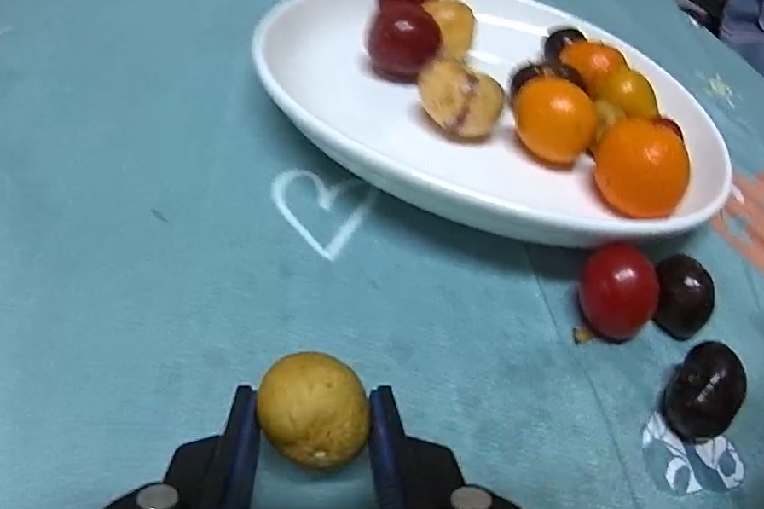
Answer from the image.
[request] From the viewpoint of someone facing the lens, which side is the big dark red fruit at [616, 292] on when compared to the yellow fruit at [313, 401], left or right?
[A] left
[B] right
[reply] A
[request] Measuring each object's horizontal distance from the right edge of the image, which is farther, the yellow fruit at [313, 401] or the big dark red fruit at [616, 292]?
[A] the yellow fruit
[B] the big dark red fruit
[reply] A
